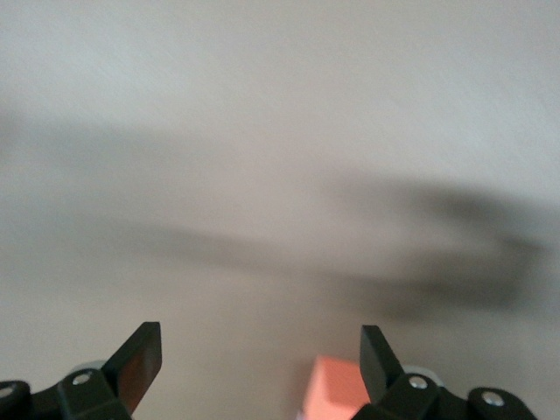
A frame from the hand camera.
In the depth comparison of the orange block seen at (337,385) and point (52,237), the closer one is the orange block seen at (337,385).
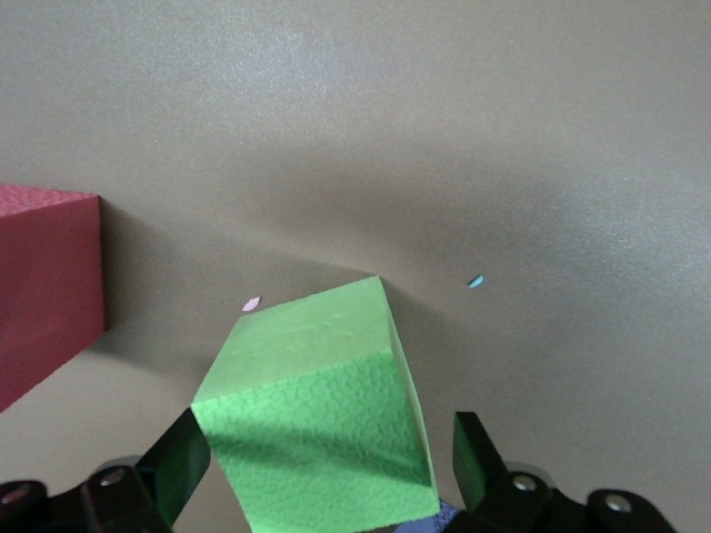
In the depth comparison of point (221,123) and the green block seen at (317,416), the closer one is the green block seen at (317,416).
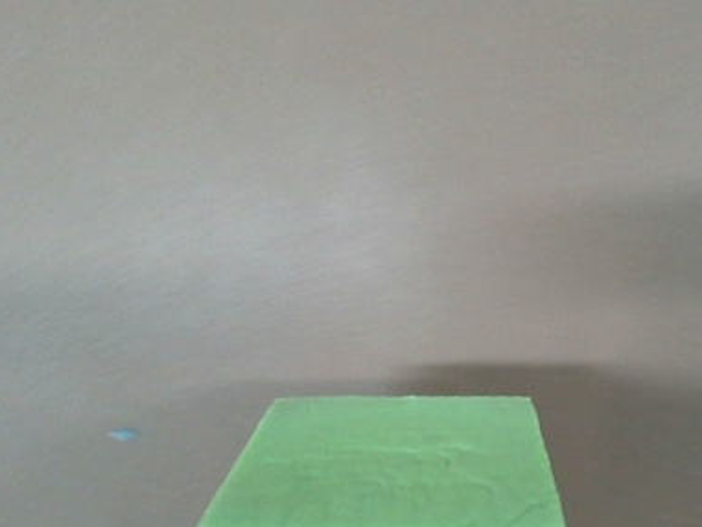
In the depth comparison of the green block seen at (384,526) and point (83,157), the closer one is the green block seen at (384,526).
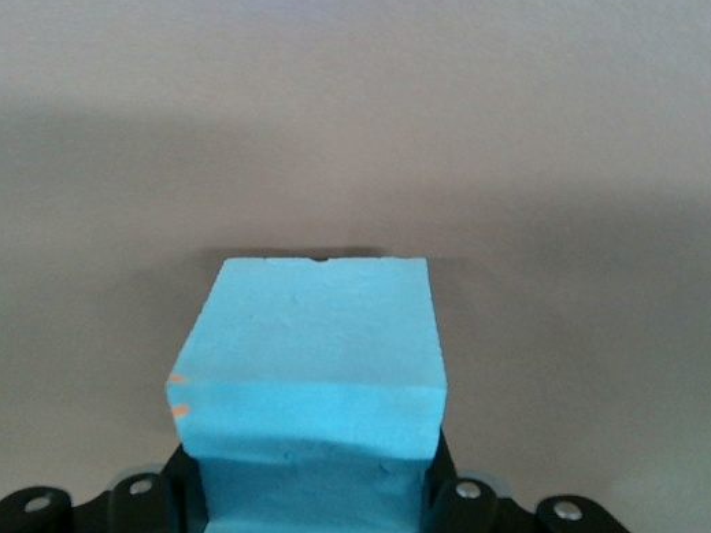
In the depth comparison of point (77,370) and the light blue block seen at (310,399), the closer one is the light blue block seen at (310,399).
